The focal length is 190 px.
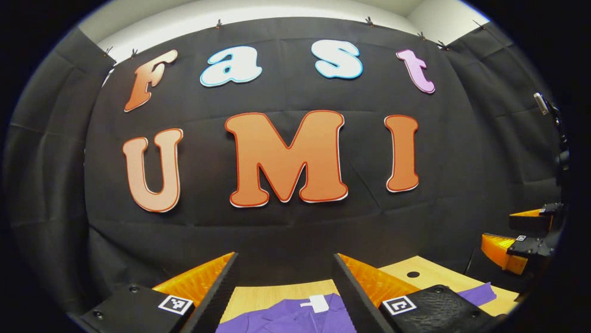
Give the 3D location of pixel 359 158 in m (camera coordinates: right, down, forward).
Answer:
(0.212, -0.033, 0.605)

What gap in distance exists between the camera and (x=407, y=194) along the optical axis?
58.7 centimetres

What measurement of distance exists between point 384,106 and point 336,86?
0.189 meters

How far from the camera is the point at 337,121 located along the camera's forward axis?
1.931 ft

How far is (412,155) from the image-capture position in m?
0.566

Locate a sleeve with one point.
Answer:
(474, 293)

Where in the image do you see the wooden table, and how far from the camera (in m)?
[268, 295], 0.535 m

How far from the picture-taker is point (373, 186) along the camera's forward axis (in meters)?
0.601

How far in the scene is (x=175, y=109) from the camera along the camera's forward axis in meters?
0.556

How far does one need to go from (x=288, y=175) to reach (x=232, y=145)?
207 mm

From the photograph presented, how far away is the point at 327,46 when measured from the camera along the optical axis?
2.032 ft

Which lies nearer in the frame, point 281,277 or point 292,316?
point 292,316

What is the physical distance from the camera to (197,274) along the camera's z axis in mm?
91

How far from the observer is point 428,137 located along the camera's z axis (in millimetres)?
588

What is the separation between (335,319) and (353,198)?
448 mm

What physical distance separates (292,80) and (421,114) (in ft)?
1.640

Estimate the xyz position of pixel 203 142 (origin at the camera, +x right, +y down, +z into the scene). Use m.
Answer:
(-0.293, -0.091, 0.558)

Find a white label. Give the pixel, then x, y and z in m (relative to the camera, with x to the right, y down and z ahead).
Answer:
(317, 302), at (0.079, 0.497, 0.465)

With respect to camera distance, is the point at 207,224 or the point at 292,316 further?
the point at 207,224
